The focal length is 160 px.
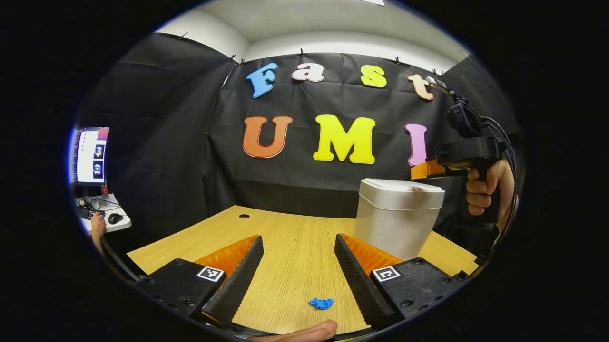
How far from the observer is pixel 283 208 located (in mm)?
779

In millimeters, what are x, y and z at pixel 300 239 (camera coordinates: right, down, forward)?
(-9, 257, 503)

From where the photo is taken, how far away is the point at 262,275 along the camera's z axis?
29.3cm

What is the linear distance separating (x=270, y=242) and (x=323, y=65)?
3.960ft

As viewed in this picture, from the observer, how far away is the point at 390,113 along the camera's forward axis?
727 mm

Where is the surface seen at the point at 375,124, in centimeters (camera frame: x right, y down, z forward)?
(40.9, -33.3, 74.4)

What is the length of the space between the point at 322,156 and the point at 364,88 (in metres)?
0.591

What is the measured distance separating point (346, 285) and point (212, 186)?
2.917 ft

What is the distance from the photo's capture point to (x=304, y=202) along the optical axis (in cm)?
76.3

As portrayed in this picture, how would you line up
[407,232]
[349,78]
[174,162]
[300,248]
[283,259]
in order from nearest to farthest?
1. [407,232]
2. [283,259]
3. [300,248]
4. [174,162]
5. [349,78]

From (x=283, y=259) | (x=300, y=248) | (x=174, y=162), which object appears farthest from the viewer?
(x=174, y=162)

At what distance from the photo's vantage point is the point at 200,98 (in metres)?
0.681

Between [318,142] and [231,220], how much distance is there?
0.605 m

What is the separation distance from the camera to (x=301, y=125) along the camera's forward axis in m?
0.787

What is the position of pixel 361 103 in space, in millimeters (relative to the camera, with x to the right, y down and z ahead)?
(345, -494, 759)

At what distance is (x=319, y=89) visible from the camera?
0.769m

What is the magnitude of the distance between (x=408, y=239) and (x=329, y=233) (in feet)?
1.178

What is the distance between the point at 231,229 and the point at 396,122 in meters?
1.034

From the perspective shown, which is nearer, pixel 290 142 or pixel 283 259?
pixel 283 259

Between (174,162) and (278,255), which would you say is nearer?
(278,255)

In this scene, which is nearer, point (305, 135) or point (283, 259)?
point (283, 259)

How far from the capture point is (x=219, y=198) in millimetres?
816

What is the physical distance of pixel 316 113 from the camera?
0.773m
